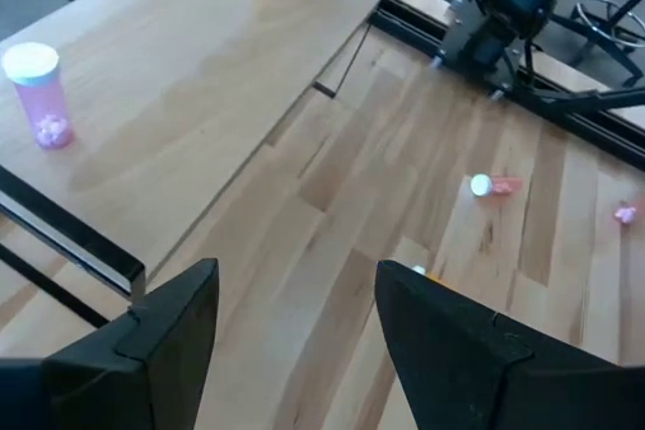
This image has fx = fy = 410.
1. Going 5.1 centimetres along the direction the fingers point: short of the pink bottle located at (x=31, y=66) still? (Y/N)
Y
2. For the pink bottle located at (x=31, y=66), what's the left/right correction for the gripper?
left: 13.2 centimetres
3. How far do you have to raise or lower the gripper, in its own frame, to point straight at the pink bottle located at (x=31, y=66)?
up: 5.2 centimetres
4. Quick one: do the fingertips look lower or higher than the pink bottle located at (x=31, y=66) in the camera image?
lower
